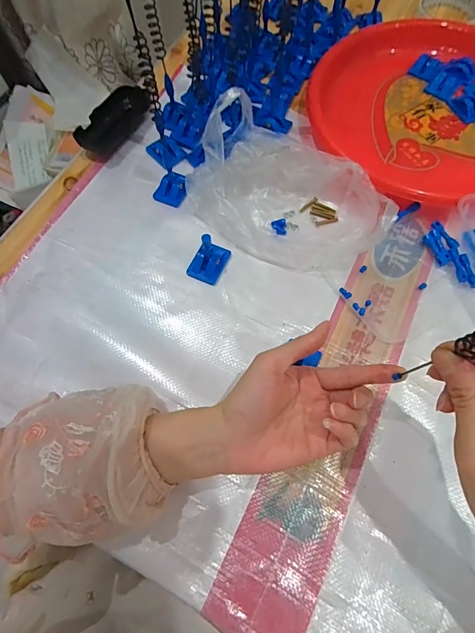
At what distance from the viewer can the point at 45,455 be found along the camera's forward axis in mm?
249

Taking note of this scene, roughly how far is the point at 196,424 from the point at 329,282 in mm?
202

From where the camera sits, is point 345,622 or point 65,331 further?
point 65,331

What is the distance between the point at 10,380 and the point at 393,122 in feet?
1.750

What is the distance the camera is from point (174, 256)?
410mm

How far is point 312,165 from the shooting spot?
404mm

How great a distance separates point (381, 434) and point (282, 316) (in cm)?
14.1

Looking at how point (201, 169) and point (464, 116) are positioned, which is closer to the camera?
point (201, 169)

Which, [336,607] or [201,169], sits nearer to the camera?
[336,607]

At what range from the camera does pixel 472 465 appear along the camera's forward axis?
18.4 cm

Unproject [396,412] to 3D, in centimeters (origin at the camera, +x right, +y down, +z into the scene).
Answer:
(14.2, 8.5, 32.8)

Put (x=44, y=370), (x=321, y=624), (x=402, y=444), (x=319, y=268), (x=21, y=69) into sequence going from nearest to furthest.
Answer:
(x=321, y=624) < (x=402, y=444) < (x=44, y=370) < (x=319, y=268) < (x=21, y=69)

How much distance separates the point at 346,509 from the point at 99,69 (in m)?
1.194

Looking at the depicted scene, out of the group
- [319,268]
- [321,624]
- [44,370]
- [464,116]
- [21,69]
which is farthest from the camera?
[21,69]

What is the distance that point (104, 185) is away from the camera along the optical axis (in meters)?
0.445

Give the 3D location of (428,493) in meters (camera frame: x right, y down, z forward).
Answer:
(0.155, 0.144, 0.300)

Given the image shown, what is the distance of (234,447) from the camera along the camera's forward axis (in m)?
0.277

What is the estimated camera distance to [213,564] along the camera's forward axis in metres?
0.292

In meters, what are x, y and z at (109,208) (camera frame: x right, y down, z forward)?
(-0.148, -0.125, 0.425)

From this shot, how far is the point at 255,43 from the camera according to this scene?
1.661ft

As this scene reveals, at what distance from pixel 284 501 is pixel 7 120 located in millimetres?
1228

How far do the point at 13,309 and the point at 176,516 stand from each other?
26.3cm

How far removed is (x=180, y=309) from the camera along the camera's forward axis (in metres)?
0.382
